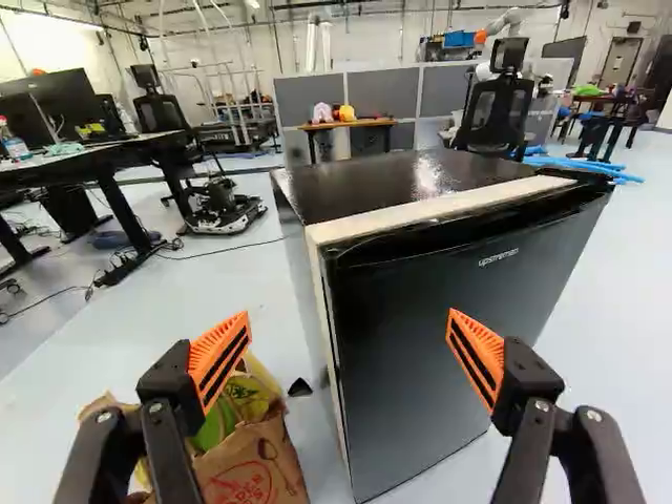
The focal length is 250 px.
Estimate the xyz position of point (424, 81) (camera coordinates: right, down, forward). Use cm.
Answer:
(82.8, -192.4, 261.9)

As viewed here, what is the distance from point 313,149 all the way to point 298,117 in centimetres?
36.8

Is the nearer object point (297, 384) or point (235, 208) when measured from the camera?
point (297, 384)

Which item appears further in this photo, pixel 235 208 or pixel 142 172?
pixel 142 172

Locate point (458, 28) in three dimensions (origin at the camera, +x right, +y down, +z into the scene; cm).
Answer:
(267.6, -560.9, 583.7)

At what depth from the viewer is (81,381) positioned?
1.002 m

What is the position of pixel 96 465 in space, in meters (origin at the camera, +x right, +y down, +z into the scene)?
(-0.087, 0.070, 0.082)

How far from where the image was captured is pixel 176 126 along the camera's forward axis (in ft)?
6.756

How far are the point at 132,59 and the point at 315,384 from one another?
319.50 inches

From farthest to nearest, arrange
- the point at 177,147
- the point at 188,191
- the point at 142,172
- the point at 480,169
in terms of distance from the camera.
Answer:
1. the point at 142,172
2. the point at 188,191
3. the point at 177,147
4. the point at 480,169

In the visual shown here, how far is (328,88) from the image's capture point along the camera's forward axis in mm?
2518

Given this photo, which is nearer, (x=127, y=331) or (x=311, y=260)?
(x=311, y=260)

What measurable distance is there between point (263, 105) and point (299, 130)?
145.99 inches

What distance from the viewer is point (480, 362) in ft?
0.441

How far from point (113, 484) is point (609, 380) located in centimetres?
135.3

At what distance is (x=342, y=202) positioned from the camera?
349mm

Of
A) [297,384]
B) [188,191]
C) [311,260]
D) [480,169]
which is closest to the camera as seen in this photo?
[311,260]

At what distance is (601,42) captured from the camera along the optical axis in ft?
17.040

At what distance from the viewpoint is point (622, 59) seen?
5060 mm

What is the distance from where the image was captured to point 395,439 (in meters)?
0.507

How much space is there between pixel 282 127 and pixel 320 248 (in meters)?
3.000

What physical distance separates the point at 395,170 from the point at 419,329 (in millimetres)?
295

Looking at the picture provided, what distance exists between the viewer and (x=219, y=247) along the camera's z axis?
6.280ft
